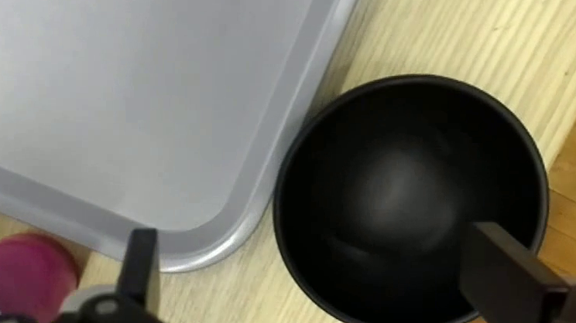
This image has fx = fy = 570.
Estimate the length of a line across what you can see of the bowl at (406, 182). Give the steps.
Actual size ≈ 12.1 cm
Edge pixels: (315, 302), (500, 102)
Size in the image = √((500 - 315)² + (302 - 102)²) = 272 px
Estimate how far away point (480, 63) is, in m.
0.300
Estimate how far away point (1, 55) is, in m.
0.312
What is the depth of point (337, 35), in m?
0.284
